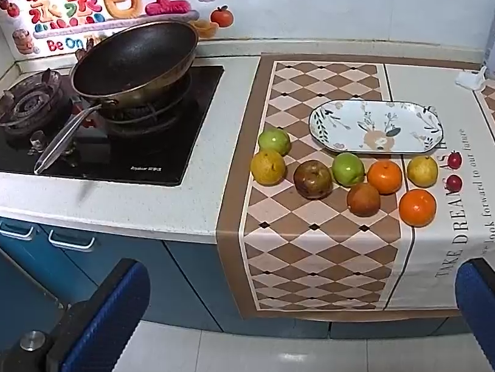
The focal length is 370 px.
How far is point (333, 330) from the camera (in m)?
1.04
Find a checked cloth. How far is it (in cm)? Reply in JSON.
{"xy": [316, 255], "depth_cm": 62.6}
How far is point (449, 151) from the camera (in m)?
0.73
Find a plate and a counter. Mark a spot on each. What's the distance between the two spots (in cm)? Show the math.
Plate: pixel (375, 125), depth ≈ 77.9 cm
Counter: pixel (199, 192), depth ≈ 67.3 cm
Difference in the image plane ≈ 37.0 cm
Depth difference = 77.9 − 67.3 = 10.6 cm
Total distance = √(difference in the image plane² + depth difference²) = √(37.0² + 10.6²) = 38.5 cm
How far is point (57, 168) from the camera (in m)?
0.71
